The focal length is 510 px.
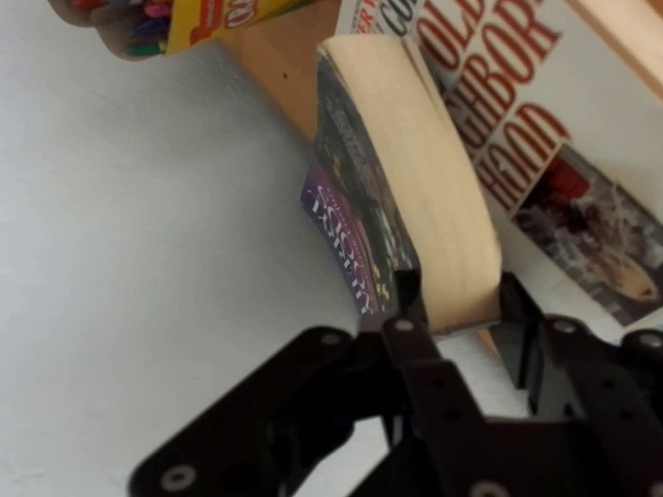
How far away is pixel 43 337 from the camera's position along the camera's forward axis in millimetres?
296

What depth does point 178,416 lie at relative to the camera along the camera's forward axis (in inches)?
11.36

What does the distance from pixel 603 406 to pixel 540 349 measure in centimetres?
3.6

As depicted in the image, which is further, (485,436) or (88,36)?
(88,36)

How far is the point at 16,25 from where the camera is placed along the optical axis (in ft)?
1.290

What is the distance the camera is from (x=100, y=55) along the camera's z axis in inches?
15.58

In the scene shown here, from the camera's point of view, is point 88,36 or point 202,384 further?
point 88,36

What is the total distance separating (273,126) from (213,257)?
119 mm

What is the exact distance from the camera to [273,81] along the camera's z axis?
343 millimetres

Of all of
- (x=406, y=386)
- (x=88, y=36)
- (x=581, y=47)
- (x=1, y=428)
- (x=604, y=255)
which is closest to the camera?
(x=406, y=386)

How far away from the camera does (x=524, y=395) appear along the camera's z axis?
31.7 centimetres

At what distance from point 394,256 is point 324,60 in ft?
0.238

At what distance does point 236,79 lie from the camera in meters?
0.407

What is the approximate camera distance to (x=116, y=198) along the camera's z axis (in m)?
0.344

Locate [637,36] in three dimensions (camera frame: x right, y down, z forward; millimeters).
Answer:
(81, -56, 130)

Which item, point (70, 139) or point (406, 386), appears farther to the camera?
point (70, 139)

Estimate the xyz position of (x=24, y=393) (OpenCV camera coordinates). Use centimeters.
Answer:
(-16.4, 7.8, 28.1)

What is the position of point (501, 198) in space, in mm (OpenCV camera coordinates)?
(67, -20, 196)

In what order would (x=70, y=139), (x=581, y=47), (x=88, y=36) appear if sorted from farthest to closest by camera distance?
(x=88, y=36), (x=70, y=139), (x=581, y=47)

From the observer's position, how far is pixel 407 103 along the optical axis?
168 mm

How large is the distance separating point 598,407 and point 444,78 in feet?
0.436

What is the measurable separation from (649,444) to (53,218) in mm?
342

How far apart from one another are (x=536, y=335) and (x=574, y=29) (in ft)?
0.272
